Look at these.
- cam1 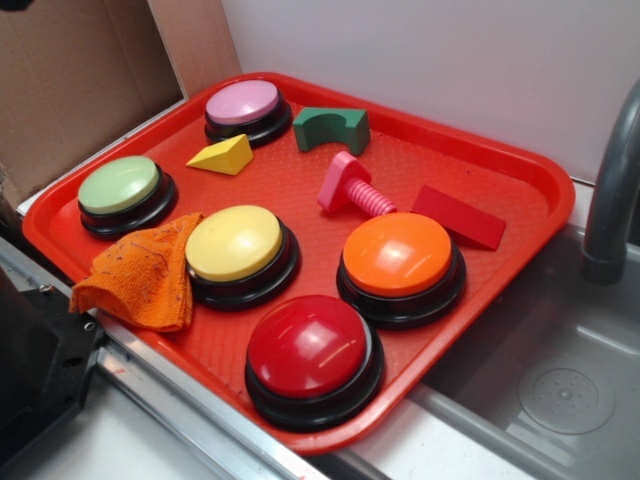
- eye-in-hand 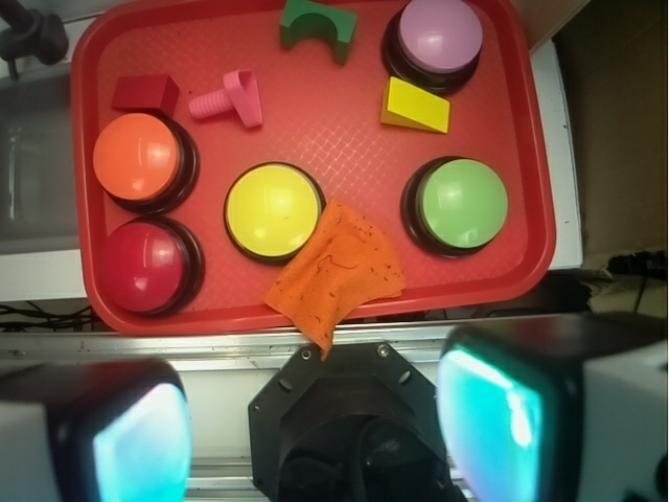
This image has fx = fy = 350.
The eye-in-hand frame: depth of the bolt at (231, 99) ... 275 mm
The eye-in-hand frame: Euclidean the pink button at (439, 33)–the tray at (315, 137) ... 131 mm
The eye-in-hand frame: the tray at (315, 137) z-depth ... 298 mm
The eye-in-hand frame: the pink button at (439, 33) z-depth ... 270 mm
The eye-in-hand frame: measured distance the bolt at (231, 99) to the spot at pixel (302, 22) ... 90 mm
